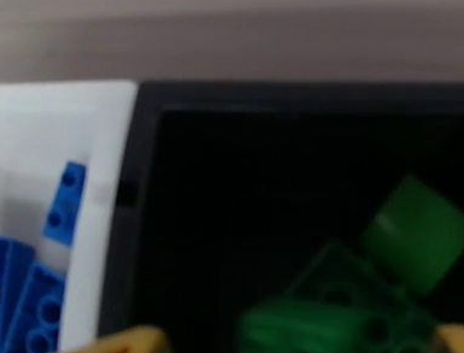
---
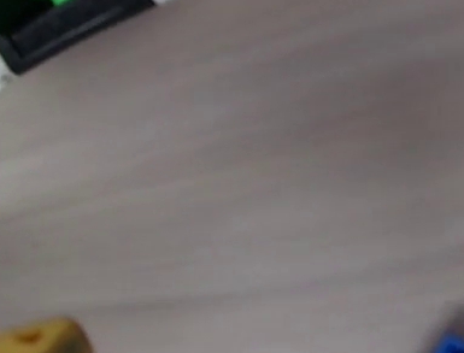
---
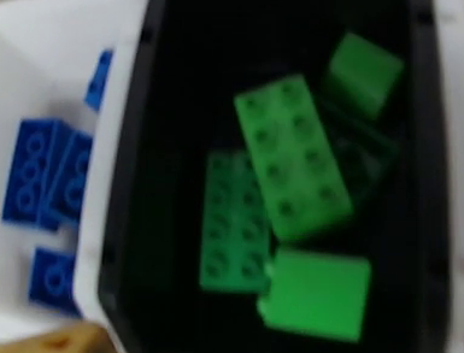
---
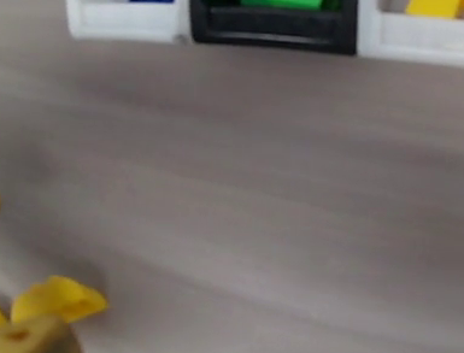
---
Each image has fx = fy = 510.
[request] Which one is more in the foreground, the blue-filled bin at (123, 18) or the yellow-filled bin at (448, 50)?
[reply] the yellow-filled bin
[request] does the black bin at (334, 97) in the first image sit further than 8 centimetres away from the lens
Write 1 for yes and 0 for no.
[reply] 1
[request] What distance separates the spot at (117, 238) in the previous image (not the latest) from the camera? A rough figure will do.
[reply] 18 centimetres
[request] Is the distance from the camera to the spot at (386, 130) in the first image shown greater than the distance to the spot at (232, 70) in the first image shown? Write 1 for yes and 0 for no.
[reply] 0
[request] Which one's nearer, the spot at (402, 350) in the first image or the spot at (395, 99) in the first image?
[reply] the spot at (395, 99) in the first image
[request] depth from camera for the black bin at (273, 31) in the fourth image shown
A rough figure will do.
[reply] 33 centimetres
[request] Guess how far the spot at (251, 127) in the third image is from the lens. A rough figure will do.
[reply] 21 centimetres
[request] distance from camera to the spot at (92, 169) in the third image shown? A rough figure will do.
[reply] 19 centimetres
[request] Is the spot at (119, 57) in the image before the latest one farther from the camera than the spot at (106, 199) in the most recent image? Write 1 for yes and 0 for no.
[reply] 0
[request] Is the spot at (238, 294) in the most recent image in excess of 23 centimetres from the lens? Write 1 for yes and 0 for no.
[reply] 1
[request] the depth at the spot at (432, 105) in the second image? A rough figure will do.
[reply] 23 centimetres
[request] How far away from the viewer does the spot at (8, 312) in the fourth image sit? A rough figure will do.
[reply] 35 centimetres
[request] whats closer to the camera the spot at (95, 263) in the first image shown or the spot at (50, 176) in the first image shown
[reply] the spot at (95, 263) in the first image shown
